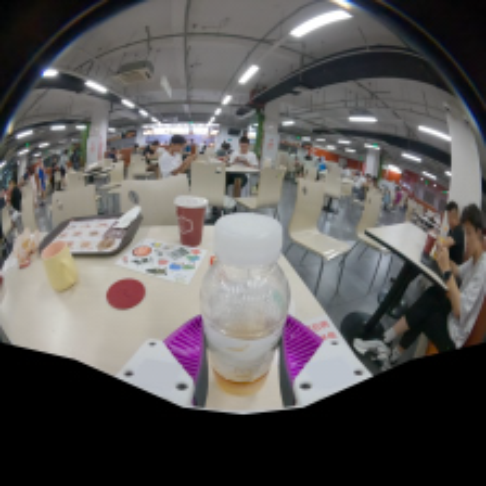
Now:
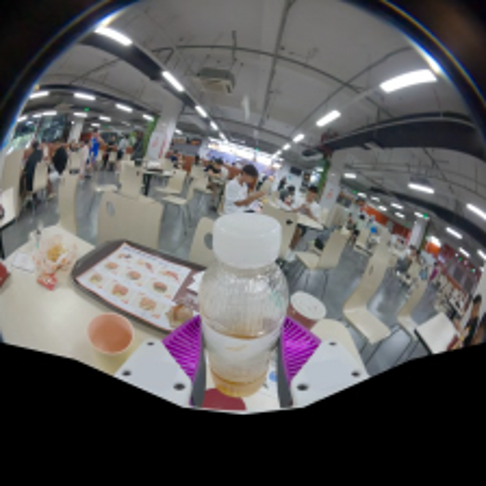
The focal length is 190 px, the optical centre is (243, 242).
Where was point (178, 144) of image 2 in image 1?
[115, 141]
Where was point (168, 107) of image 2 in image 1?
[97, 111]
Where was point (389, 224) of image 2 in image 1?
[341, 161]
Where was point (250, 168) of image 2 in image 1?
[177, 137]
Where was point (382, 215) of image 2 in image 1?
[333, 154]
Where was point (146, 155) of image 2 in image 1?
[86, 161]
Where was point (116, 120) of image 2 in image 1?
[53, 142]
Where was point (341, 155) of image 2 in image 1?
[274, 105]
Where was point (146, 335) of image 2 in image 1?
[82, 261]
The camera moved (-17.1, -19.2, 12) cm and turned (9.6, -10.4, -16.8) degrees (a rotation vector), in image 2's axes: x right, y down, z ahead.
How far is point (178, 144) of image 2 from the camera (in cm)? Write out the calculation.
Same point in image 1: (115, 141)
Lens distortion: too large to triangulate
Depth ≈ 680.5 cm
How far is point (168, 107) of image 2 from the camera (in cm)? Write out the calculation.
Same point in image 1: (97, 111)
Lens distortion: too large to triangulate
Depth ≈ 515.7 cm
